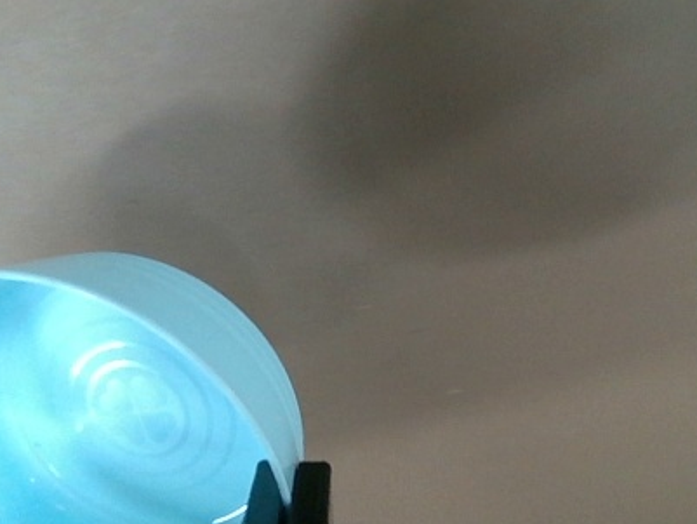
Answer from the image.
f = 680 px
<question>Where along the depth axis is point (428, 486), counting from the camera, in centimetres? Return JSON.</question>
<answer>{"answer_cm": 36.3}</answer>
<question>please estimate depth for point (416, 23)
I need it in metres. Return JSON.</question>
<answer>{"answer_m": 0.224}</answer>
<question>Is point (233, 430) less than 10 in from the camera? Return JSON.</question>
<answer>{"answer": true}</answer>
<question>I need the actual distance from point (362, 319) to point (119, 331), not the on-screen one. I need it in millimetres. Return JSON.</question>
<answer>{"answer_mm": 143}</answer>
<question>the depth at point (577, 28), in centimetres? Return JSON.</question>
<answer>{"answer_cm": 21.5}</answer>
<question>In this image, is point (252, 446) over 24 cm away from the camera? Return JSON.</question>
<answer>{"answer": false}</answer>
